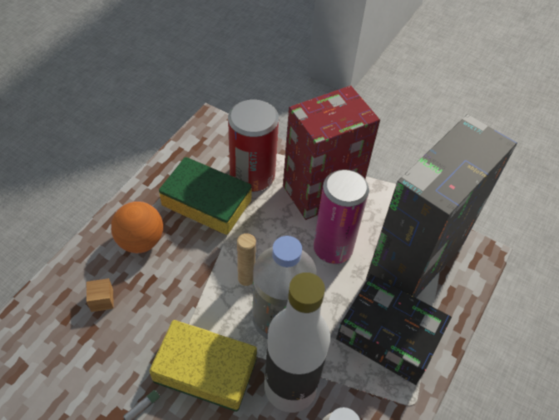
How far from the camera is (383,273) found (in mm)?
746

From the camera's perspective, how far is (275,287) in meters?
0.636

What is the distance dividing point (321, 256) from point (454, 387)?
28.18 inches

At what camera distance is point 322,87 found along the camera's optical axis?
1.881 meters

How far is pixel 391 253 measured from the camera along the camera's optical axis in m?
0.707

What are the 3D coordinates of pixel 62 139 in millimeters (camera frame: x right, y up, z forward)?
(-623, 202, 1710)

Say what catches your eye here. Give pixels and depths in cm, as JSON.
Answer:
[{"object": "cylinder", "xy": [245, 258], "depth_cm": 71.5}, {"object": "box", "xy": [438, 204], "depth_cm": 60.6}, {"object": "sponge", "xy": [205, 195], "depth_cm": 80.8}]

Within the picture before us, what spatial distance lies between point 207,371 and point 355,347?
0.583ft

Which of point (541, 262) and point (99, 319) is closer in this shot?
point (99, 319)

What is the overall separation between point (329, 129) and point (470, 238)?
0.858ft

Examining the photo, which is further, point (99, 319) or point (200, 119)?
point (200, 119)

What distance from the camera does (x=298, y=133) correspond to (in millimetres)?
747

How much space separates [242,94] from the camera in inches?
72.80

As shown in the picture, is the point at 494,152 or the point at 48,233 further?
the point at 48,233

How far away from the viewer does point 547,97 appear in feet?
6.212

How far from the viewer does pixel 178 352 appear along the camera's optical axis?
678 millimetres

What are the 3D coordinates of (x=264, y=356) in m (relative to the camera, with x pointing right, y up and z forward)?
(-0.018, -0.172, 0.715)

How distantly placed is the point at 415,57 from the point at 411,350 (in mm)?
1481
